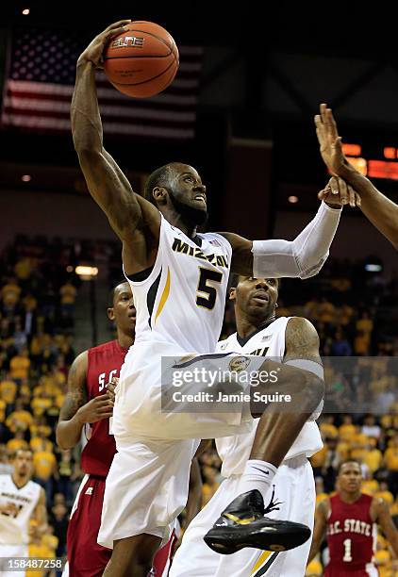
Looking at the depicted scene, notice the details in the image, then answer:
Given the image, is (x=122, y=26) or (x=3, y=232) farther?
(x=3, y=232)

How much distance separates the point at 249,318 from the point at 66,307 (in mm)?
12044

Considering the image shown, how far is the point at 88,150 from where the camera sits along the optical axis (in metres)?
4.30

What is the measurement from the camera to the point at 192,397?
157 inches

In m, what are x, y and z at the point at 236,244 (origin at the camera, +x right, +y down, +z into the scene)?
(0.21, -0.24, 5.08)

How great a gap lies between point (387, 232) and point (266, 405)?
1.29 meters

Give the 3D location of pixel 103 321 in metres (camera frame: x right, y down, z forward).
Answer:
(-1.84, 0.62, 17.67)

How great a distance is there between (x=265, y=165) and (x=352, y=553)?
10.7m

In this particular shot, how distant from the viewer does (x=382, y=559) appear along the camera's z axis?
1084cm

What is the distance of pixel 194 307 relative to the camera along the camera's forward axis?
14.6 feet

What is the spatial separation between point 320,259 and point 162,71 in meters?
1.35

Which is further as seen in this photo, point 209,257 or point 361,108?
point 361,108

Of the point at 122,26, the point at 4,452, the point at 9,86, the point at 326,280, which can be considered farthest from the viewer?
the point at 326,280

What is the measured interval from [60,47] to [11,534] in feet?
33.0

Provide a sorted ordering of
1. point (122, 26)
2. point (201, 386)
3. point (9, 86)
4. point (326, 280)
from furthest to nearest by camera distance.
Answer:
point (326, 280) → point (9, 86) → point (122, 26) → point (201, 386)

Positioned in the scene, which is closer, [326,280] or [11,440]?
[11,440]

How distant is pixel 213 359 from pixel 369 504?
5.10 m

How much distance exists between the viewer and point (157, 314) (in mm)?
4375

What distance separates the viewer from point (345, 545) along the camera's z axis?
8.46m

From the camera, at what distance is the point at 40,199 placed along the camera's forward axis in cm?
2158

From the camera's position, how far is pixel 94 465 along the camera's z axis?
5.59 meters

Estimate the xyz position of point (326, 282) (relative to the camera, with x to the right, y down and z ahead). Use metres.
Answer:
(2.70, -0.13, 19.44)

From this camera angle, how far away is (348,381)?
14500 millimetres
